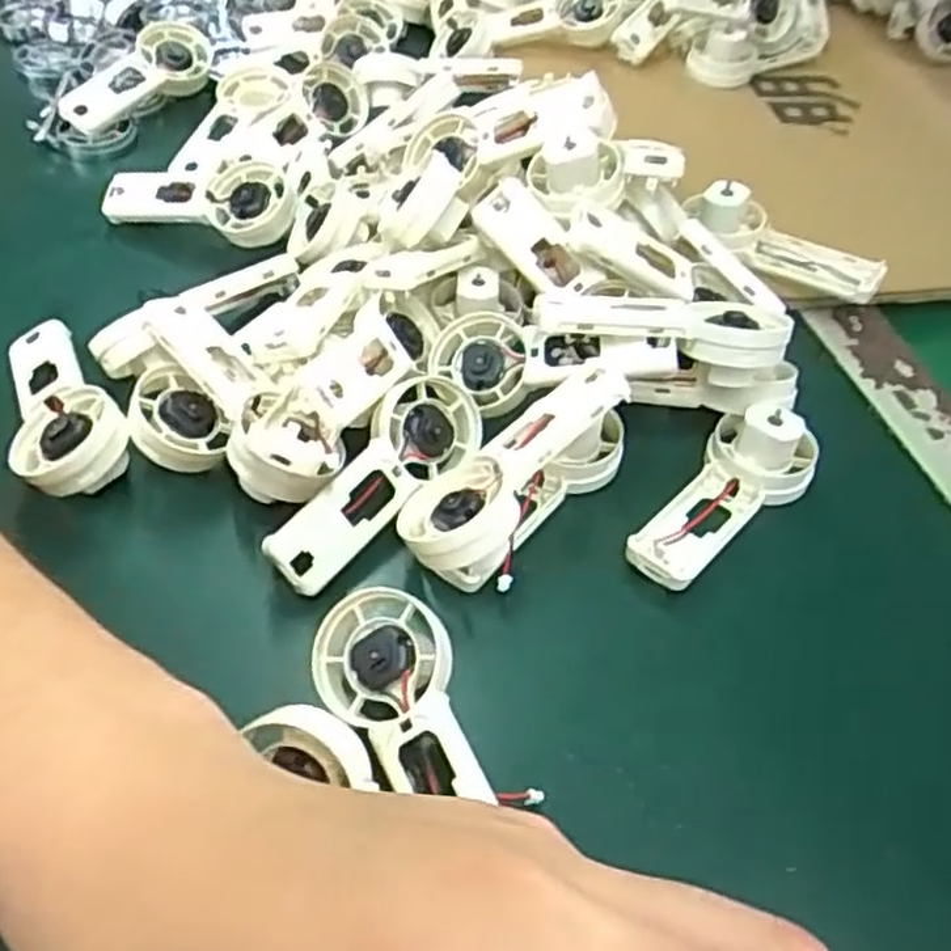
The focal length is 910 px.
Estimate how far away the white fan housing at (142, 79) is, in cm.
50.5
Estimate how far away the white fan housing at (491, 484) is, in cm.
31.2
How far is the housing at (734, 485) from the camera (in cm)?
32.6
